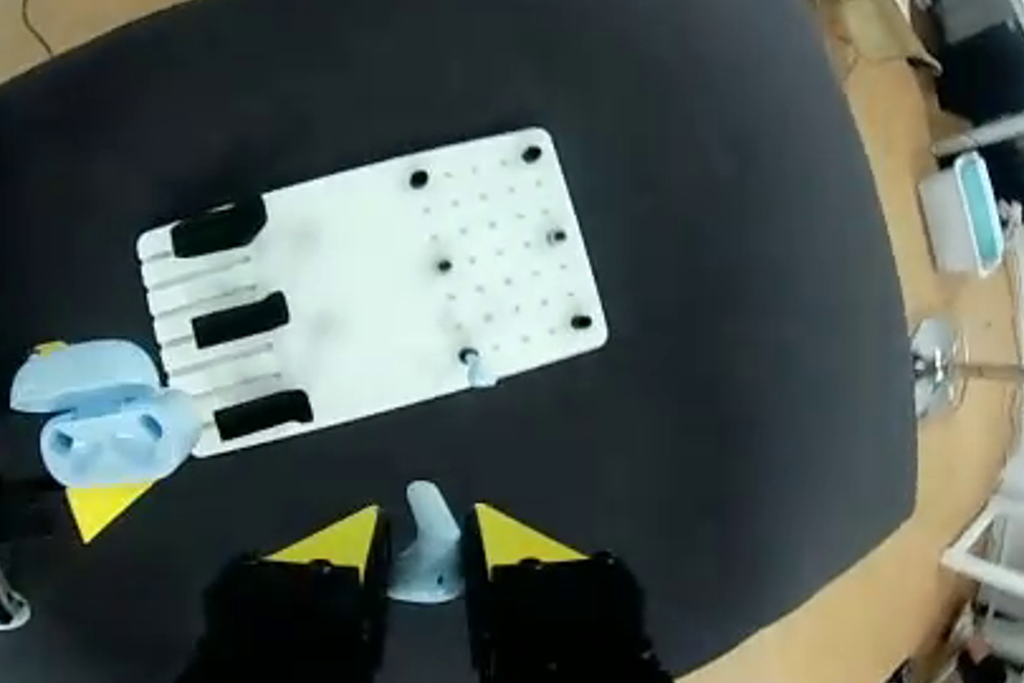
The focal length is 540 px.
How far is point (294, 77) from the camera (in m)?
0.345
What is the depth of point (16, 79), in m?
0.315
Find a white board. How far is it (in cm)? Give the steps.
Position in the image: (410, 261)
Opposite edges: (344, 173), (398, 405)
Span in pixels = sqrt((398 - 344)^2 + (405 - 173)^2) = 238 px
True span: about 15.6 cm
Distance from the camera = focal length * true span / span in pixels = 540 * 15.6 / 238 = 35.4 cm
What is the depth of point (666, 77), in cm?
37.6
